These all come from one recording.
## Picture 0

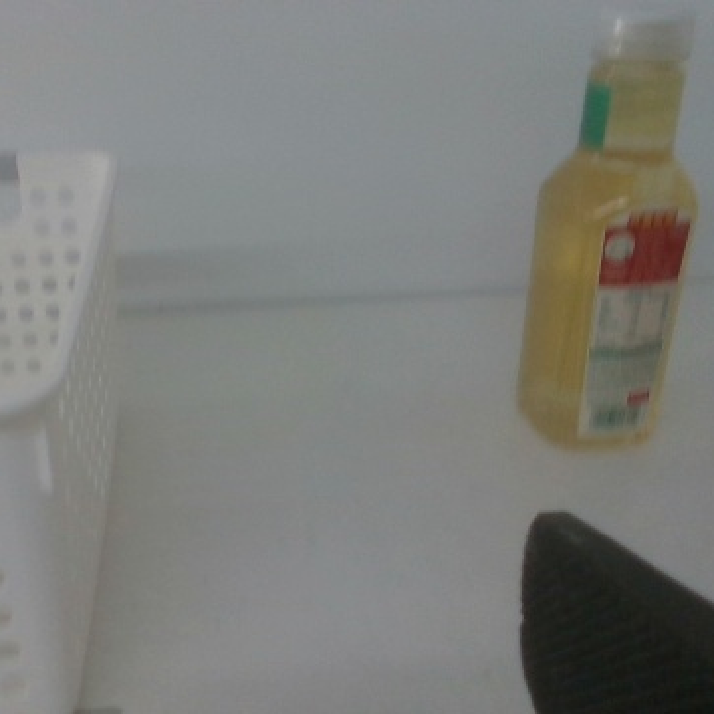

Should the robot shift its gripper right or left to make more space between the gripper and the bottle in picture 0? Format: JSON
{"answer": "left"}

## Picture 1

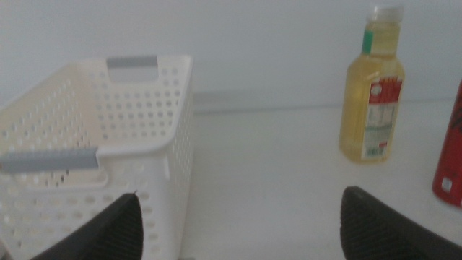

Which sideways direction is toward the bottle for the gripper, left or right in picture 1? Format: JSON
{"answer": "right"}

